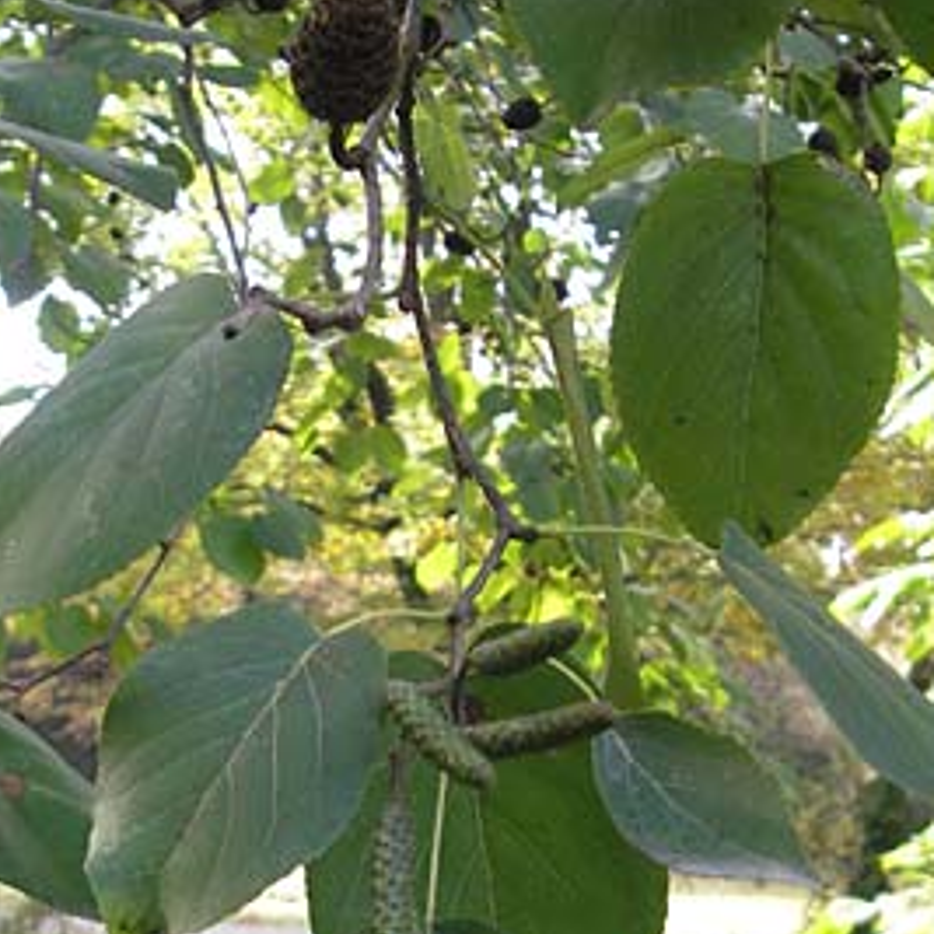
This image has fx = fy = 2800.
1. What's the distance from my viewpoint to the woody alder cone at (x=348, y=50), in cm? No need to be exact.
53
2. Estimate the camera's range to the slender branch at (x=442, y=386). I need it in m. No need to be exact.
0.53
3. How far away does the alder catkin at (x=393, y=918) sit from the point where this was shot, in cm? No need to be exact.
44
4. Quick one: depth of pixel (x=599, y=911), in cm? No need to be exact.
49
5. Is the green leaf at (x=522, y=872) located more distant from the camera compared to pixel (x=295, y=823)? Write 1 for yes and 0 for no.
1
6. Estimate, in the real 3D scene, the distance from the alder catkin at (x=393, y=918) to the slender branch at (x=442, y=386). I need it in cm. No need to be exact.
13
